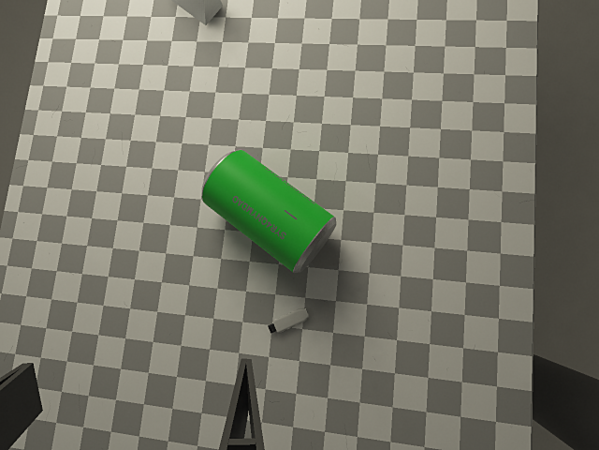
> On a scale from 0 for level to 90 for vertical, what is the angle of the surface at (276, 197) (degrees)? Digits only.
24
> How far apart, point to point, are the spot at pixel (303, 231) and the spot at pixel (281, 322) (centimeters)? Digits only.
11
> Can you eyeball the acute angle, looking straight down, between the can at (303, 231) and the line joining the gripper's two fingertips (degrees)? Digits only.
38
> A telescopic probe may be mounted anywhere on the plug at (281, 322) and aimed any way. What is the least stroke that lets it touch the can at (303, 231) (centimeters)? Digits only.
4
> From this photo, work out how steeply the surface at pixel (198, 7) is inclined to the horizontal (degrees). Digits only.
66
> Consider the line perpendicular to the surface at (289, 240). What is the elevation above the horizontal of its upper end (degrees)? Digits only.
71
